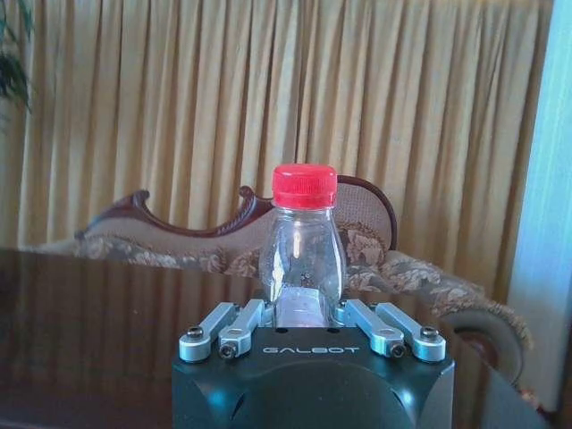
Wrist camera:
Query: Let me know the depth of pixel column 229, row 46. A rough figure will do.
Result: ~2.3 metres
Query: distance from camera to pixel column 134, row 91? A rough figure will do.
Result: ~2.4 metres
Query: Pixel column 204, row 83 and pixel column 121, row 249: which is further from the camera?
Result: pixel column 204, row 83
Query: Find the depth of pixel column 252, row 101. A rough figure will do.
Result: ~2.3 metres
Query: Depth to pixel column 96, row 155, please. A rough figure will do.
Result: ~2.4 metres
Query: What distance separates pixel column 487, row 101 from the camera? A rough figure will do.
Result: ~2.3 metres
